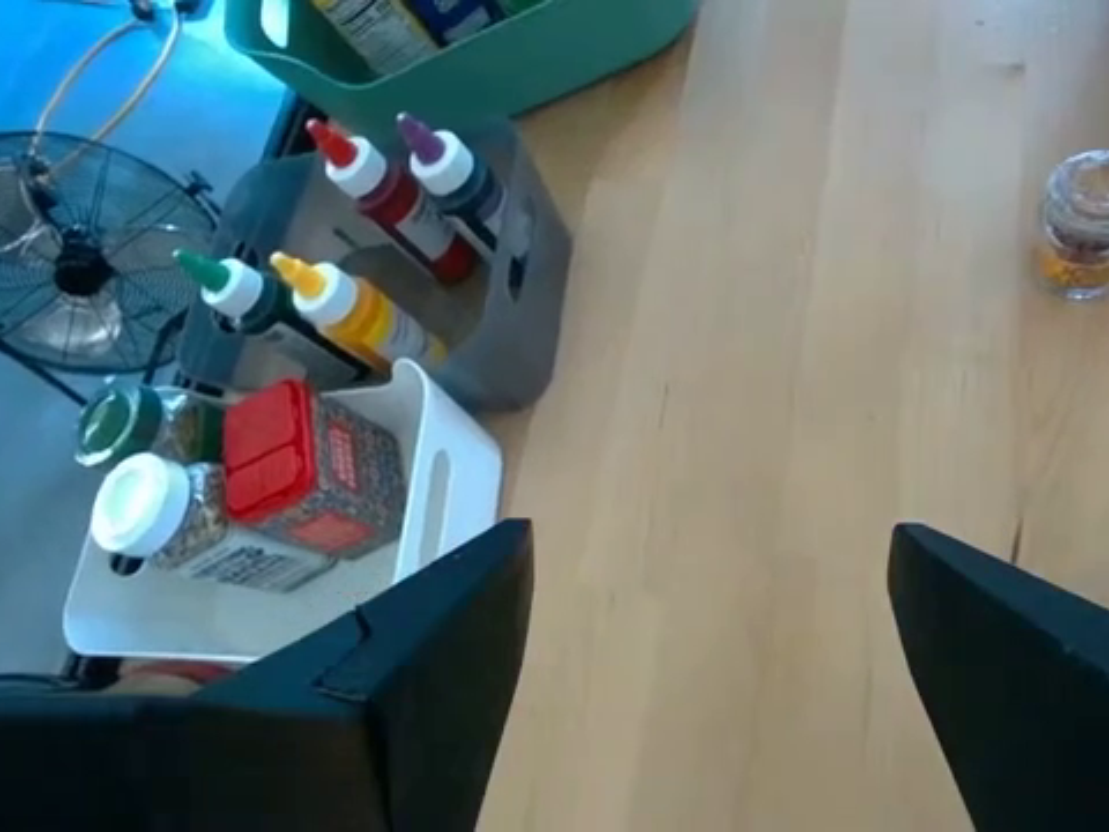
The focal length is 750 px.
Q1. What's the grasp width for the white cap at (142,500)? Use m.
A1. 0.039m.

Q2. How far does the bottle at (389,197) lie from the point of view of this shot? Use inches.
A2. 15.4in.

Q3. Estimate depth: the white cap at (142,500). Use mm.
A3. 316mm.

